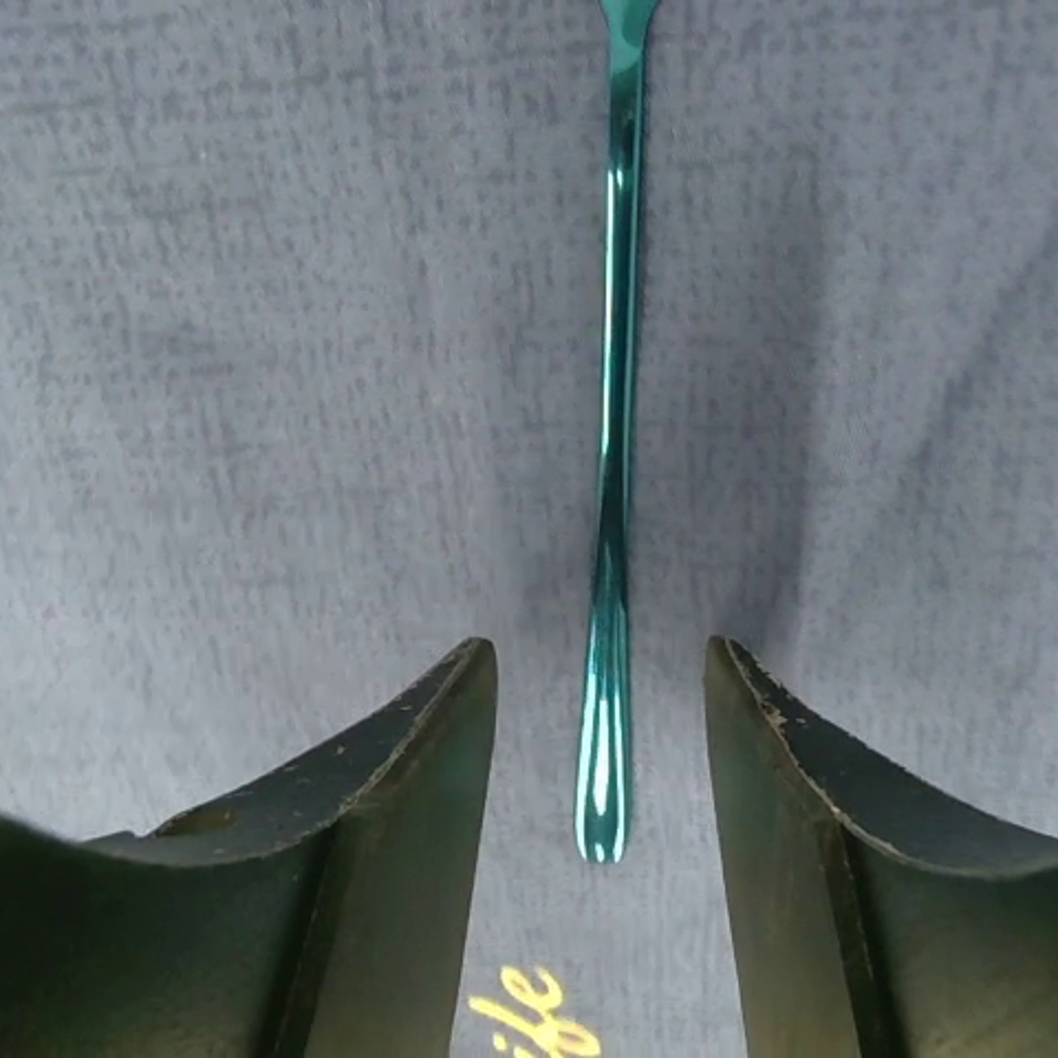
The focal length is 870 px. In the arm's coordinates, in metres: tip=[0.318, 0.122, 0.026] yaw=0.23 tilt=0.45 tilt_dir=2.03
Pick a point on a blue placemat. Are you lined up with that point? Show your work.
Blue placemat: pixel (245, 331)
Going straight down, the gripper lands at: (601, 633)
Error right in the picture ≈ -0.058 m
Error up in the picture ≈ 0.053 m
Picture right, in the arm's axes = (cos(yaw), sin(yaw)) = (cos(0.23), sin(0.23)) = (0.974, 0.228)
Picture up, in the arm's axes = (-sin(yaw), cos(yaw)) = (-0.228, 0.974)
Move = error right * picture right + error up * picture up = -0.058 * (0.974, 0.228) + 0.053 * (-0.228, 0.974) = (-0.069, 0.038) m
Goal = tip + move = (0.318, 0.122) + (-0.069, 0.038) = (0.249, 0.160) m
Distance to move = sqrt((-0.069)^2 + 0.038^2) = 0.079 m
Lined up (within 0.02 m)? 0.079 >= 0.02, so no
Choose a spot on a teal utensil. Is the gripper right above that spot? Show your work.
Teal utensil: pixel (616, 441)
Going straight down, the gripper lands at: (601, 633)
Error right in the picture ≈ 0.002 m
Error up in the picture ≈ 0.036 m
Picture right, in the arm's axes = (cos(yaw), sin(yaw)) = (cos(0.23), sin(0.23)) = (0.974, 0.228)
Picture up, in the arm's axes = (-sin(yaw), cos(yaw)) = (-0.228, 0.974)
Move = error right * picture right + error up * picture up = 0.002 * (0.974, 0.228) + 0.036 * (-0.228, 0.974) = (-0.006, 0.036) m
Goal = tip + move = (0.318, 0.122) + (-0.006, 0.036) = (0.312, 0.158) m
Distance to move = sqrt((-0.006)^2 + 0.036^2) = 0.036 m
Lined up (within 0.02 m)? 0.036 >= 0.02, so no
